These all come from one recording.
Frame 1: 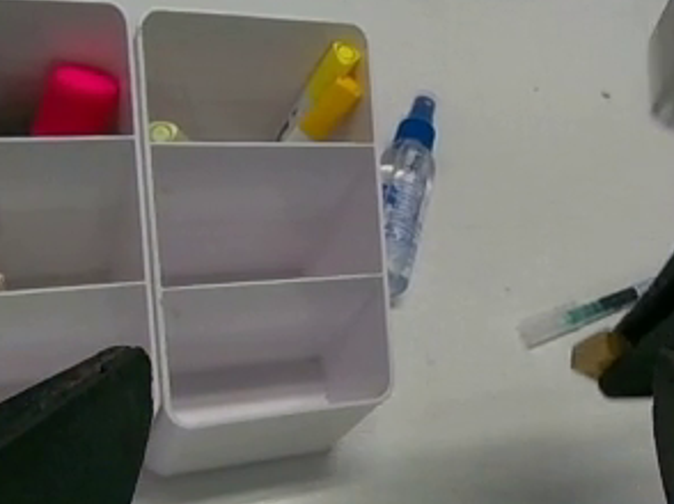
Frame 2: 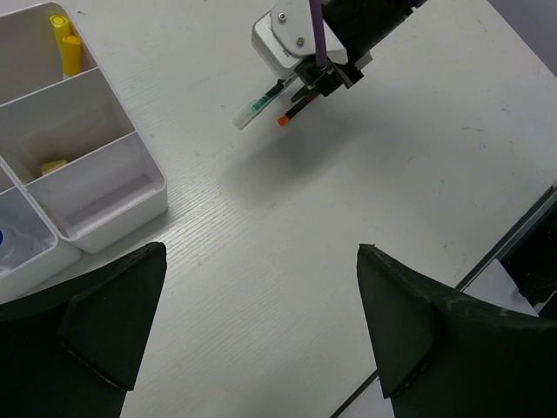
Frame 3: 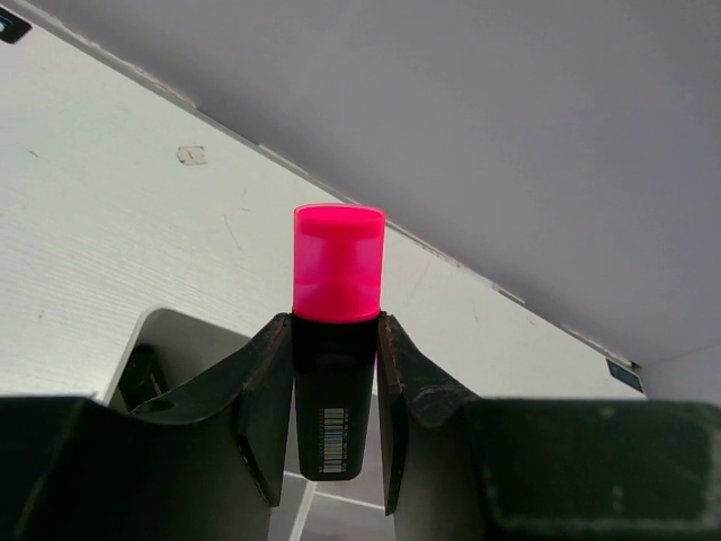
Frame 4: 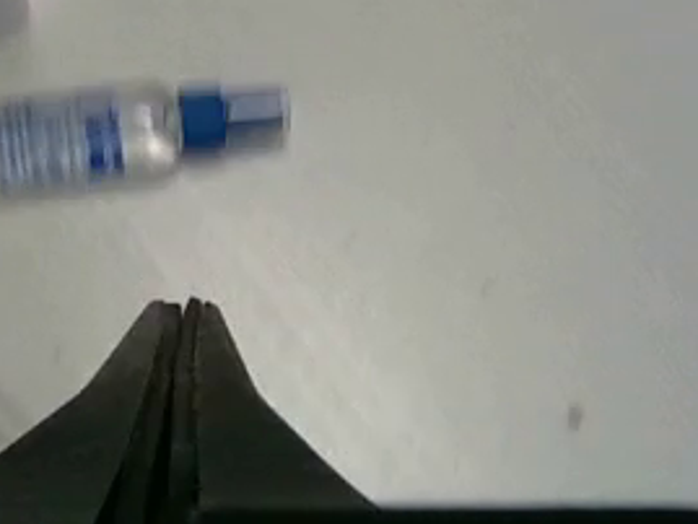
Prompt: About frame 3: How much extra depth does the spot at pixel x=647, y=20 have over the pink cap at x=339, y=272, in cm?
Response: 24.4 cm, approximately.

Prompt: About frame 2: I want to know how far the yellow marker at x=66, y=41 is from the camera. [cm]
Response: Roughly 25.9 cm.

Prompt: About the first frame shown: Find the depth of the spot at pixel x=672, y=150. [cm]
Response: It's roughly 60.2 cm from the lens.

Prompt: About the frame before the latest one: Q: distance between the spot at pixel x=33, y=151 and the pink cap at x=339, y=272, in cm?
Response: I'd say 31.5 cm.

